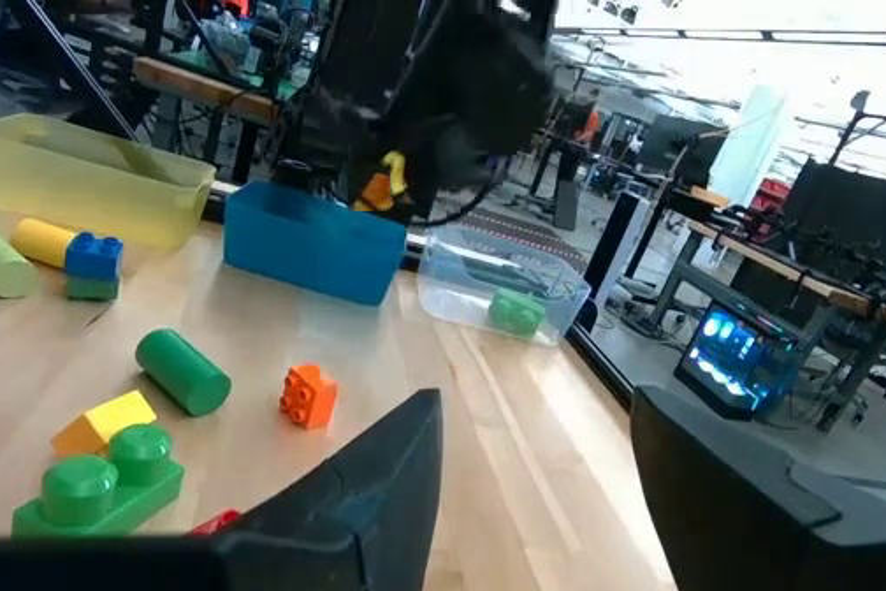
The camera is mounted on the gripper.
the yellow cube at (x=85, y=438) distance from fingertips	26.4 cm
